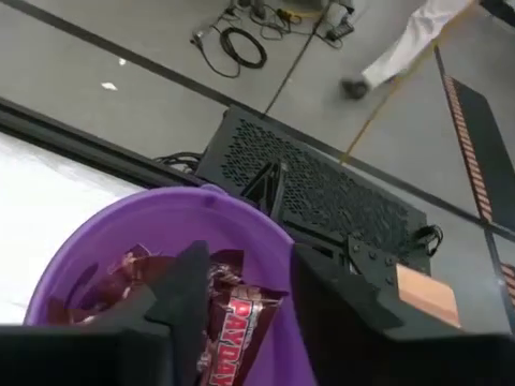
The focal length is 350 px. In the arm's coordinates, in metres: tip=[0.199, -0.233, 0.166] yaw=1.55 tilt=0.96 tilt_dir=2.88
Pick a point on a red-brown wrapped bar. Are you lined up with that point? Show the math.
Red-brown wrapped bar: pixel (234, 322)
Where the gripper would land if lowered vertically: (150, 345)
Offset right in the picture ≈ 0.027 m
Offset up in the picture ≈ -0.001 m
Picture right, in the arm's axes = (cos(yaw), sin(yaw)) = (cos(1.55), sin(1.55)) = (0.021, 1.000)
Picture up, in the arm's axes = (-sin(yaw), cos(yaw)) = (-1.000, 0.021)
Move = offset right × picture right + offset up × picture up = 0.027 × (0.021, 1.000) + (-0.001) × (-1.000, 0.021) = (0.002, 0.027) m
Goal = tip + move = (0.199, -0.233) + (0.002, 0.027) = (0.201, -0.206) m
Distance to move = √(0.002² + 0.027²) = 0.027 m
Lined up (within 0.02 m)? 0.027 ≥ 0.02, so no
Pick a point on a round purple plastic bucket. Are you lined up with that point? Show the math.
Round purple plastic bucket: pixel (78, 267)
Where the gripper would land if lowered vertically: (150, 345)
Offset right in the picture ≈ -0.053 m
Offset up in the picture ≈ 0.016 m
Picture right, in the arm's axes = (cos(yaw), sin(yaw)) = (cos(1.55), sin(1.55)) = (0.021, 1.000)
Picture up, in the arm's axes = (-sin(yaw), cos(yaw)) = (-1.000, 0.021)
Move = offset right × picture right + offset up × picture up = -0.053 × (0.021, 1.000) + 0.016 × (-1.000, 0.021) = (-0.017, -0.053) m
Goal = tip + move = (0.199, -0.233) + (-0.017, -0.053) = (0.182, -0.286) m
Distance to move = √((-0.017)² + (-0.053)²) = 0.056 m
Lined up (within 0.02 m)? 0.056 ≥ 0.02, so no
